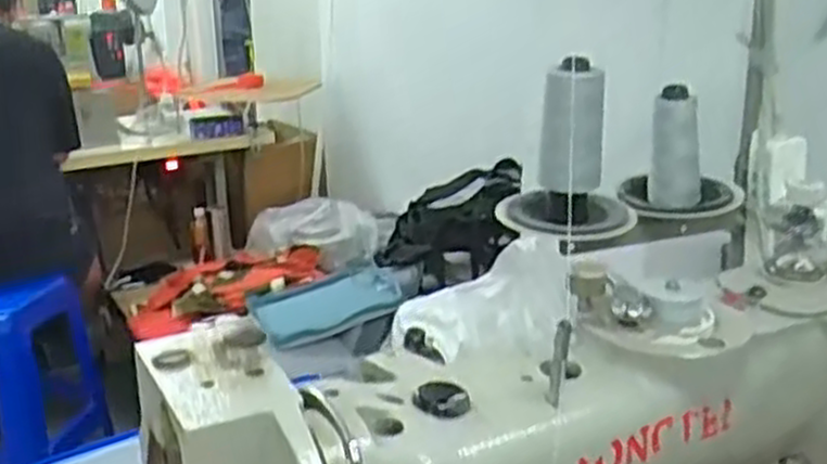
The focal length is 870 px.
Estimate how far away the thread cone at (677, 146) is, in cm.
85.7
